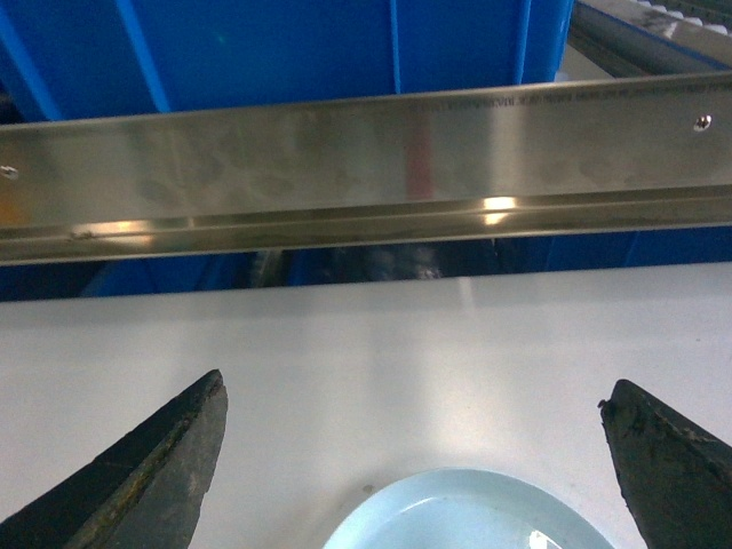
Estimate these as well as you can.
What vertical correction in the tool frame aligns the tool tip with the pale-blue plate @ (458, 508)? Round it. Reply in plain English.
In the gripper's frame, the vertical correction needed to align with the pale-blue plate @ (458, 508) is 18 cm down.
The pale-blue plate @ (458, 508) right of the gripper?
yes
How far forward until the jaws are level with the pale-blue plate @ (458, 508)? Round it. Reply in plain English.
The pale-blue plate @ (458, 508) lies ahead of the gripper tips, along the gripper axis, by 9 cm.
